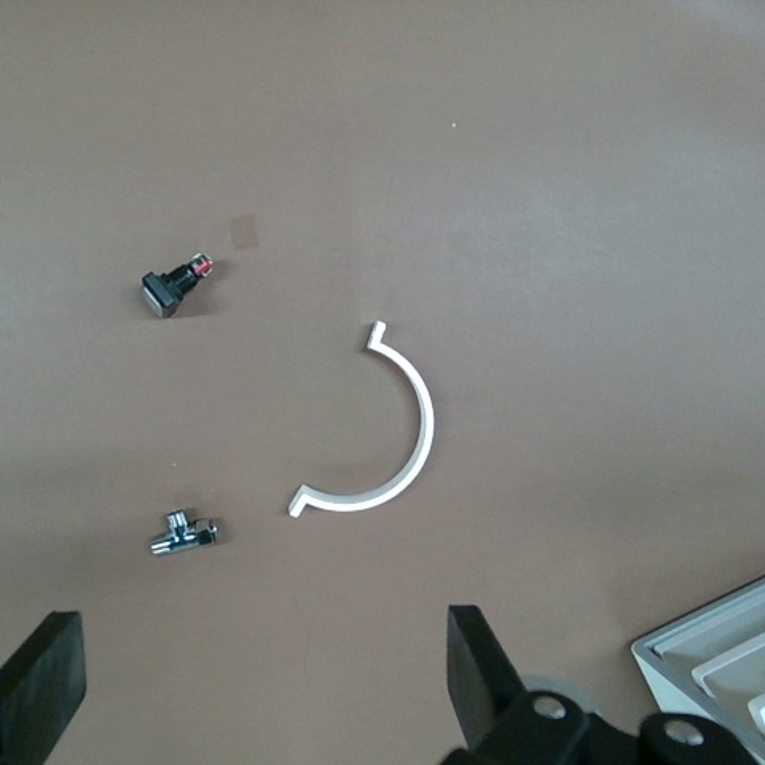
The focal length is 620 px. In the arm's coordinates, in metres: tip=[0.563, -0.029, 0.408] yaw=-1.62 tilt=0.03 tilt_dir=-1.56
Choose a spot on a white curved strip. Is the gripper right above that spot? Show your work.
White curved strip: pixel (340, 502)
Going straight down, the gripper lands at: (286, 418)
Offset right in the picture ≈ 0.049 m
Offset up in the picture ≈ -0.078 m
Picture right, in the arm's axes = (cos(yaw), sin(yaw)) = (cos(-1.62), sin(-1.62)) = (-0.049, -0.999)
Picture up, in the arm's axes = (-sin(yaw), cos(yaw)) = (0.999, -0.049)
Move = offset right × picture right + offset up × picture up = 0.049 × (-0.049, -0.999) + (-0.078) × (0.999, -0.049) = (-0.080, -0.045) m
New position = tip + move = (0.563, -0.029) + (-0.080, -0.045) = (0.483, -0.074) m
Length of the move = √((-0.080)² + (-0.045)²) = 0.092 m
Lined up (within 0.02 m)? 0.092 ≥ 0.02, so no
